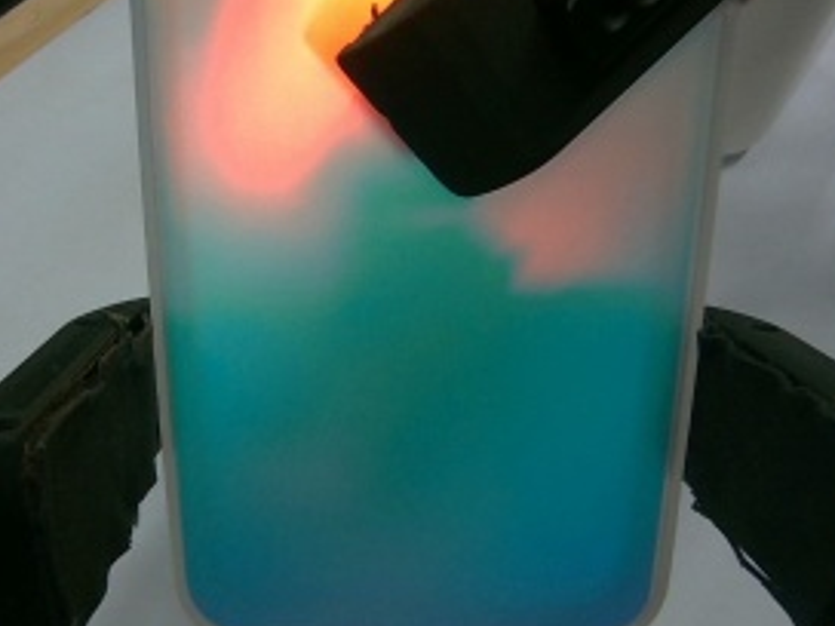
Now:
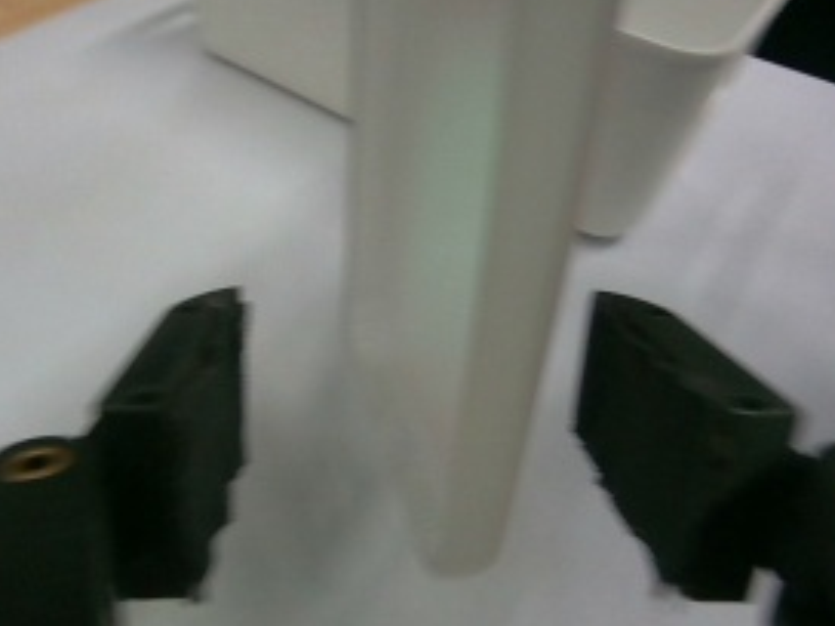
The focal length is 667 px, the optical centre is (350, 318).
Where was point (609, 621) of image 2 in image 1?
[730, 594]
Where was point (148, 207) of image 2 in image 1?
hidden
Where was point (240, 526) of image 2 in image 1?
hidden
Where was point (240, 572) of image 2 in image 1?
hidden
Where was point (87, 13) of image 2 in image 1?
out of view
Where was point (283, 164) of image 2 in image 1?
hidden
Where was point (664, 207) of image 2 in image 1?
[797, 106]
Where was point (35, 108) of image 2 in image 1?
[114, 94]
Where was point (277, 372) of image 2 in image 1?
hidden
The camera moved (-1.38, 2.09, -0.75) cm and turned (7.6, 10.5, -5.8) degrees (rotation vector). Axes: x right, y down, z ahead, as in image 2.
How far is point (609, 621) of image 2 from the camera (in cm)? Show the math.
In image 1: (730, 594)
Lens distortion: small
Corrected for the turn = (730, 594) rotated by (-7.6, -10.5, 5.8) degrees = (568, 708)
Shift in y = 708 - 621 = 87 px
Pixels from centre = 708 - 318 = 390 px
Depth = (focal length · move down - pixels from centre · move ahead) / shift = (667 · 2.09 - 390 · (-0.75)) / 87 = (1394.03 - (-292.5)) / 87 = 1686.53 / 87 = 19.4 cm
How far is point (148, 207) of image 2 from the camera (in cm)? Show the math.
In image 1: hidden, so can't triangulate
Depth by eye ≈ 29.8 cm
